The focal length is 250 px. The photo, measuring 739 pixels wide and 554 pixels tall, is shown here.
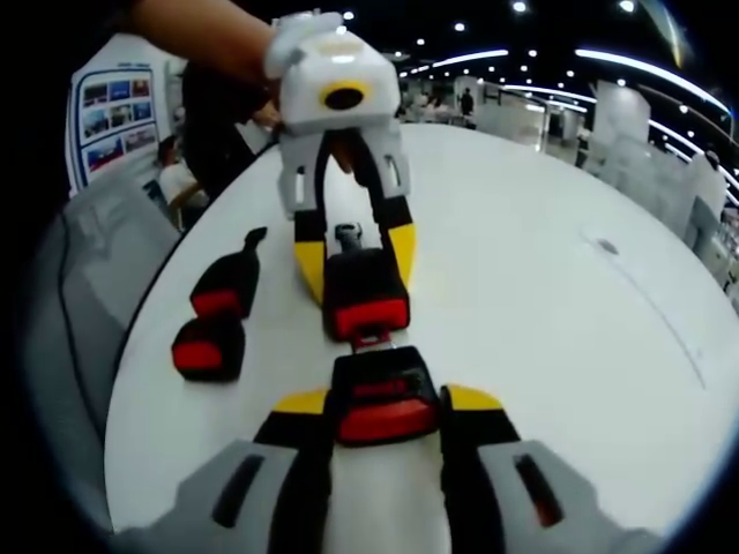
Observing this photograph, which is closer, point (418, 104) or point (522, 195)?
point (522, 195)

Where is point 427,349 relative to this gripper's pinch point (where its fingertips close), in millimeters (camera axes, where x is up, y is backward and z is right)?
(20, -23, 28)

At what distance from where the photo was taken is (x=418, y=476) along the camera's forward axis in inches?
3.58

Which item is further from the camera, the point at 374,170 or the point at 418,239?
the point at 418,239

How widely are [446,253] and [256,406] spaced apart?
7.94 inches

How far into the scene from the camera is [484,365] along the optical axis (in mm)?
136

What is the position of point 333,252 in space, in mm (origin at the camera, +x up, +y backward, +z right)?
(30, -234, -43)

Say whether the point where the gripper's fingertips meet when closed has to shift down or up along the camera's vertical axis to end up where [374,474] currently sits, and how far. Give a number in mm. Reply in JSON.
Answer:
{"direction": "down", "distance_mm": 33}

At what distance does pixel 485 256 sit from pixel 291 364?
0.19m

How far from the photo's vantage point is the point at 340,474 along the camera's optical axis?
0.304 feet

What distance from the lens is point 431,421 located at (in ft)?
0.31

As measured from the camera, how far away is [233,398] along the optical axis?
0.12m

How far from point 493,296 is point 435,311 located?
52 millimetres

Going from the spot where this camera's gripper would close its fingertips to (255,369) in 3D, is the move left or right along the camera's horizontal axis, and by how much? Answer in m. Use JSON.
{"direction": "left", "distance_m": 0.085}

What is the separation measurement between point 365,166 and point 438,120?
545.6 cm

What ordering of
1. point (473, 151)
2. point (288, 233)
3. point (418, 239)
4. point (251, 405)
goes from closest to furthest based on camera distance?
point (251, 405), point (418, 239), point (288, 233), point (473, 151)

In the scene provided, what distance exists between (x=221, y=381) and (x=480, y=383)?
0.549 feet

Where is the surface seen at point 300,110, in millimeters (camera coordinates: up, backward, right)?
(94, -104, -42)

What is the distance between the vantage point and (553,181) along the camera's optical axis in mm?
442

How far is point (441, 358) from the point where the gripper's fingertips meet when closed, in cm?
4.2

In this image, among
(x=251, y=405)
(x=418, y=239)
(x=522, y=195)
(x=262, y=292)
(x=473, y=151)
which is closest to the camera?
(x=251, y=405)

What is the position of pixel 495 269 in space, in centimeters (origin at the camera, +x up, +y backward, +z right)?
(1.2, -20.4, 10.8)

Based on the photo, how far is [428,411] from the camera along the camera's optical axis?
95 millimetres

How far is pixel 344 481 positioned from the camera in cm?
9.0

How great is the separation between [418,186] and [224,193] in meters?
0.43

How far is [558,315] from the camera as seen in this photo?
0.520 feet

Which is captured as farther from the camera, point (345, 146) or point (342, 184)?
point (342, 184)
